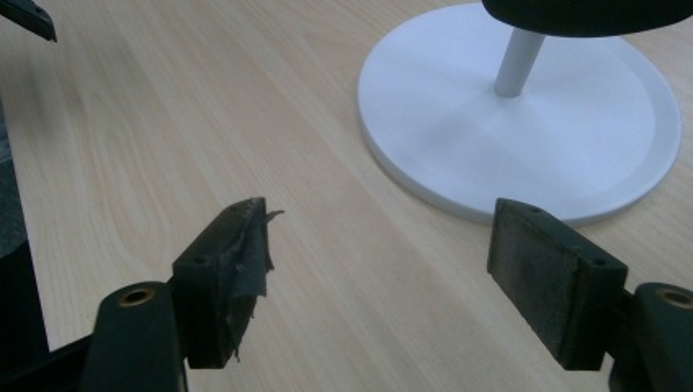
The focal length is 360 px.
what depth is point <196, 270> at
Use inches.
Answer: It's 2.6 in away.
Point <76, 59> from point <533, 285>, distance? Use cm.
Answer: Close to 38.8 cm.
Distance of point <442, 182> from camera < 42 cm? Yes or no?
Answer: Yes
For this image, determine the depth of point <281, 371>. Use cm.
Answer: Roughly 17.4 cm from the viewpoint.
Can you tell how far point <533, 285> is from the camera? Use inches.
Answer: About 3.3 in from the camera.
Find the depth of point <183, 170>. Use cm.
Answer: Close to 24.1 cm.
